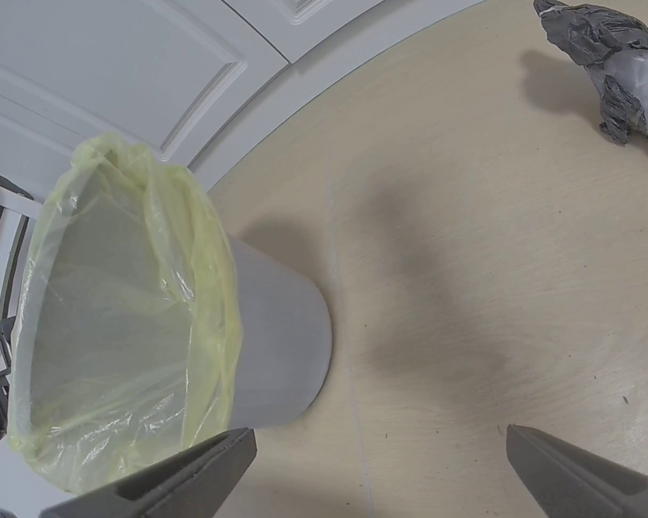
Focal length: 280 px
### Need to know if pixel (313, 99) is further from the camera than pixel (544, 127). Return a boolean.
true

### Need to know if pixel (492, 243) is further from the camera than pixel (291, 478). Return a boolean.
false

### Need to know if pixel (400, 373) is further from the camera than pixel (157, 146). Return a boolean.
false

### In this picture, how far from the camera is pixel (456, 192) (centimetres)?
approx. 23.6 cm

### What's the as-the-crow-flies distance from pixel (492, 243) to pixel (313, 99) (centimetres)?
approx. 46.8 cm

